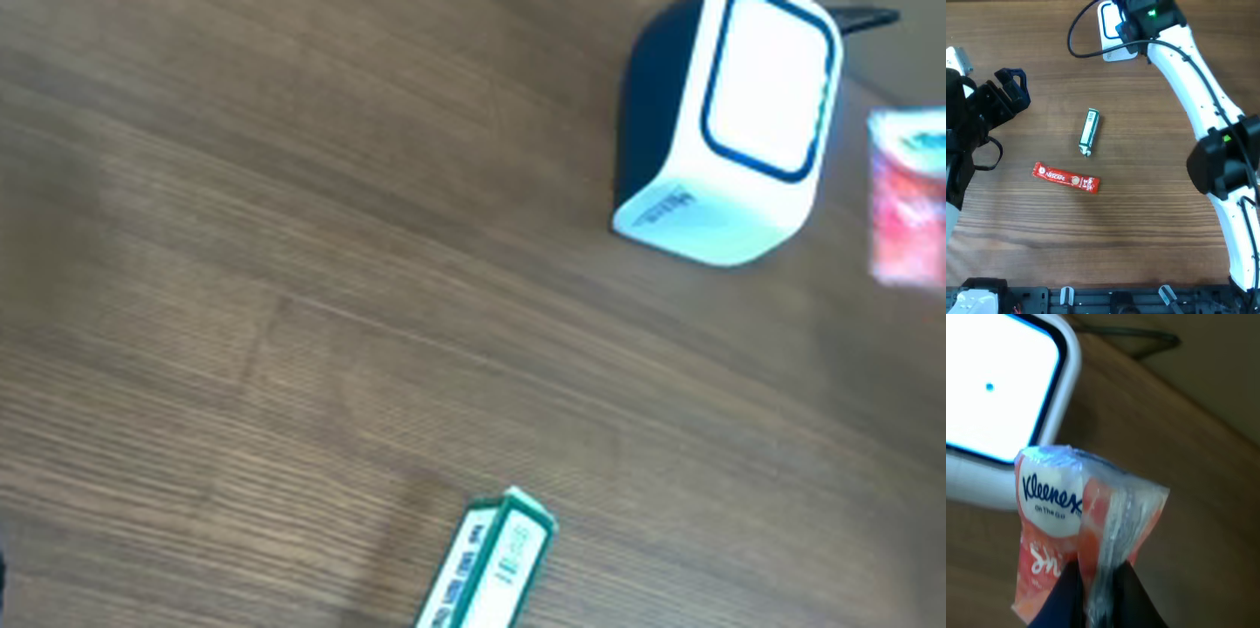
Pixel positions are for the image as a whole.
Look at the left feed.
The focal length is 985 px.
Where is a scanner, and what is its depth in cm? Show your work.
Location: (736, 116)
Edge pixels: (627, 67), (824, 153)
Span in pixels = √((824 - 627)² + (153 - 67)²) = 215 px
True span ≈ 10.6 cm
Distance from the camera = focal length × true span / span in pixels = 985 × 10.6 / 215 = 48.6 cm
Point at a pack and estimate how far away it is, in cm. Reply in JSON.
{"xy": [924, 198], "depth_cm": 39.9}
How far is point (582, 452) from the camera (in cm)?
43.2
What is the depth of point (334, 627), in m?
0.35
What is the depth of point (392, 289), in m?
0.41
